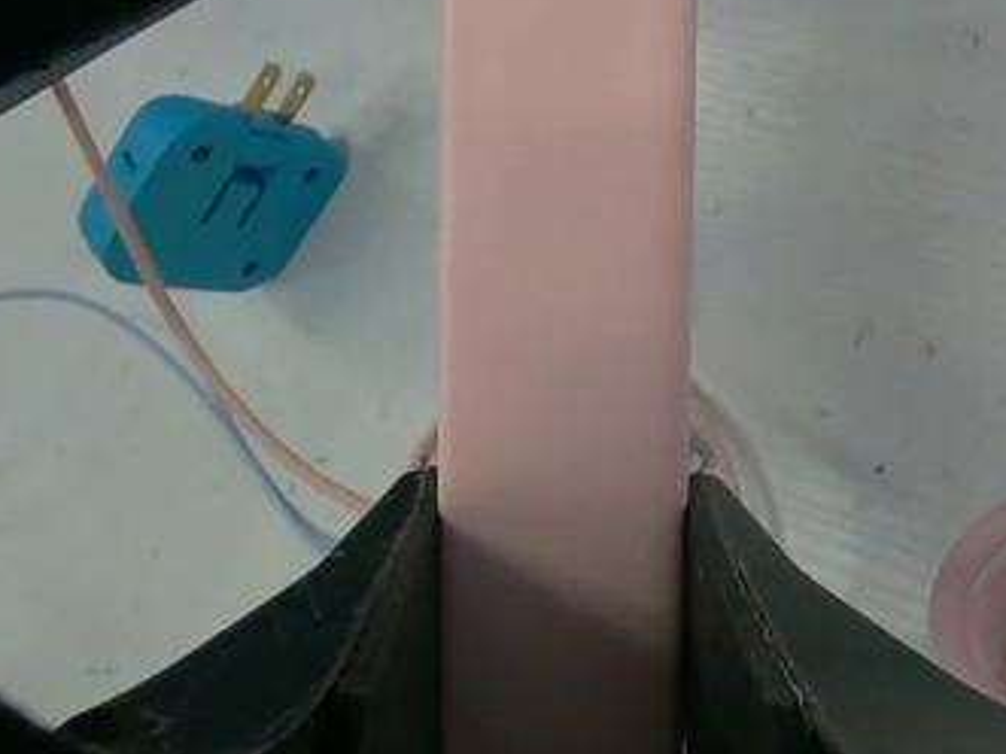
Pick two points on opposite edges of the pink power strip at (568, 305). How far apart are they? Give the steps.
True span ≈ 2.6 cm
Opposite edges: (441, 303), (687, 307)
Span in the image = √((687 − 441)² + (307 − 303)²) = 246 px
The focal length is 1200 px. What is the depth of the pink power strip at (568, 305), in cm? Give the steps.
Distance = focal length × true span ÷ span in the image = 1200 × 2.6 ÷ 246 = 12.7 cm
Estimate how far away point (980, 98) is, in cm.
25.1
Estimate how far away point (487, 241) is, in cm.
12.3
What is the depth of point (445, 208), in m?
0.124
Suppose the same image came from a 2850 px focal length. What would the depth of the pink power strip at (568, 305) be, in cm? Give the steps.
Distance = focal length × true span ÷ span in the image = 2850 × 2.6 ÷ 246 = 30.1 cm
